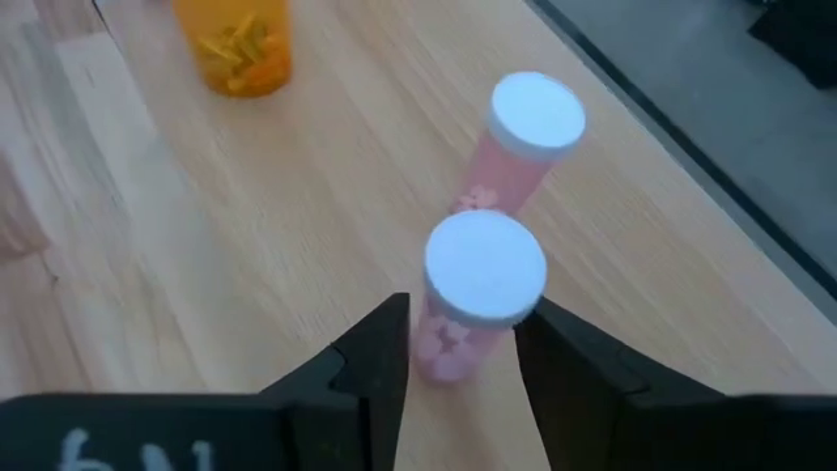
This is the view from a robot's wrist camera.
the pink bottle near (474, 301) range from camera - 3 in.
